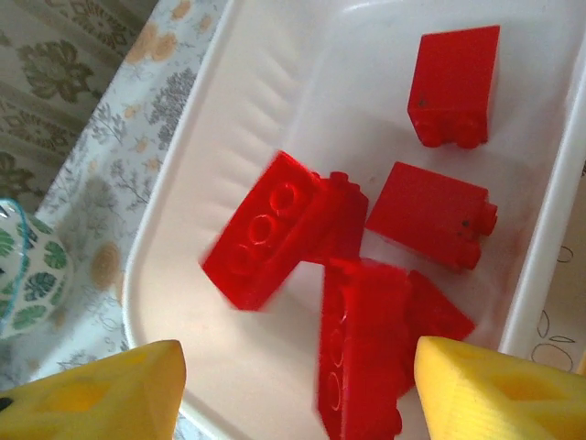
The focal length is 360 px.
Prompt: From the tips of the fingers, how far forward along the approach axis is the white tray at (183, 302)?
A. 3.2 in
B. 6.7 in
Response: A.

Prompt: Which way is the white tray from the gripper, left or right?
A. left
B. right
Response: A.

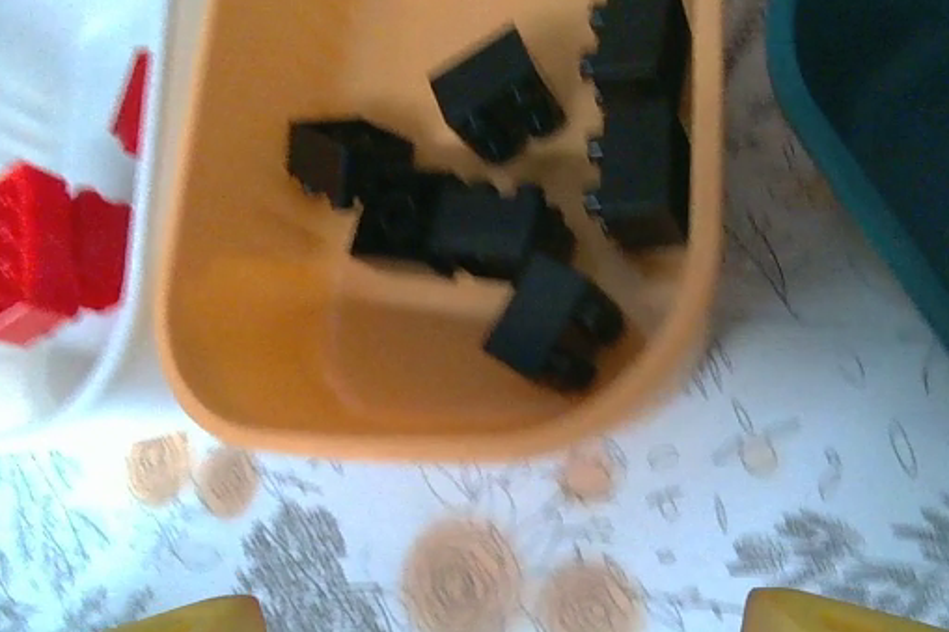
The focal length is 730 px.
Prompt: From the tips of the fingers, how far forward along the approach axis is the orange plastic tray at (269, 355)?
A. 9.3 in
B. 5.8 in
Response: B.

Prompt: Which way is the dark teal plastic tray at (901, 129) from the gripper, left or right?
A. left
B. right
Response: B.

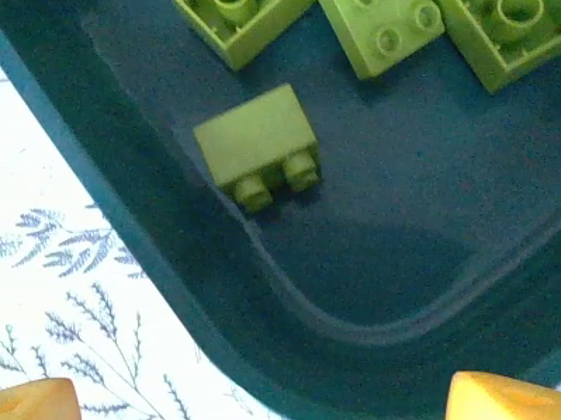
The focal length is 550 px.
Prompt: From the tips of the fingers, how far forward along the approach axis is the teal tray at (506, 280)?
A. 5.0 in
B. 2.7 in
Response: B.

Prompt: Which way is the teal tray at (506, 280) from the gripper, left or right?
A. right
B. left
Response: A.

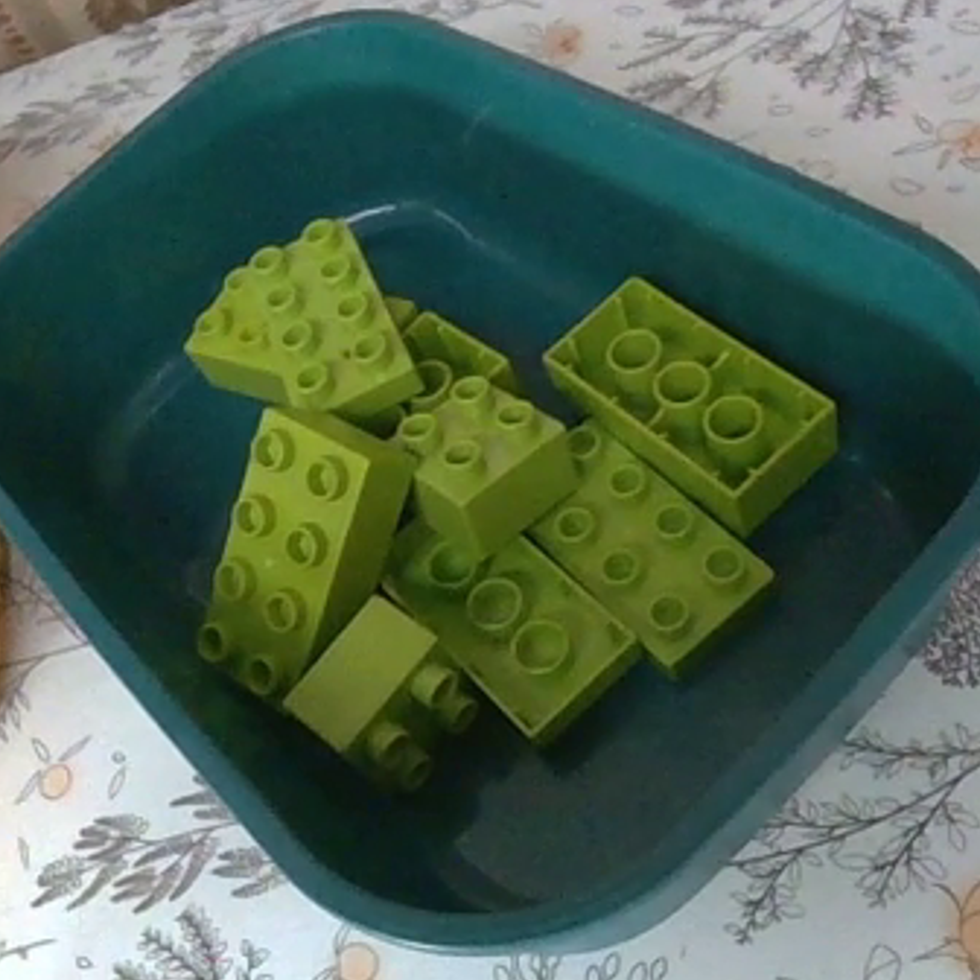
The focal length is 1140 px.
Prompt: From the tips of the fingers, how far forward along the approach axis is the dark teal tray at (978, 377)?
A. 4.9 in
B. 8.1 in
Response: A.

Prompt: Which way is the dark teal tray at (978, 377) from the gripper, left or right?
A. right
B. left
Response: A.

